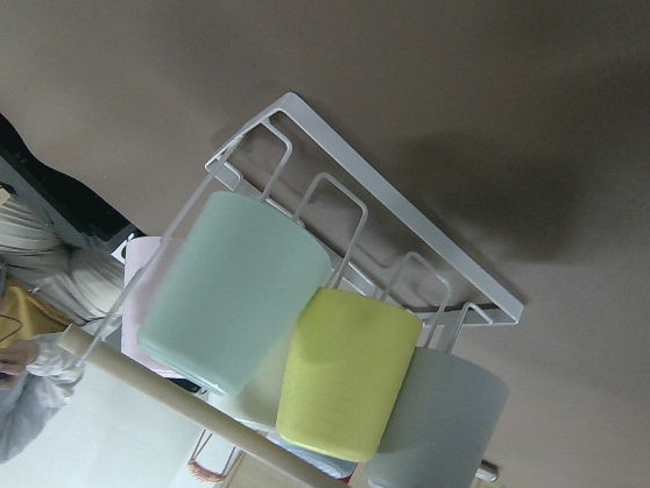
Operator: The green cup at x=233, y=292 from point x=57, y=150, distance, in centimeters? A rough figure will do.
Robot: Approx. 41 centimeters
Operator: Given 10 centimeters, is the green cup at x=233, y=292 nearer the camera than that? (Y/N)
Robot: N
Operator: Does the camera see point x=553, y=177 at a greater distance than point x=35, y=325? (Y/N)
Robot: N
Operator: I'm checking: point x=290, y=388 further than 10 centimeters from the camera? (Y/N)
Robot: Y
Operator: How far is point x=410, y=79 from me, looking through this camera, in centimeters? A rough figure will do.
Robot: Approx. 26 centimeters
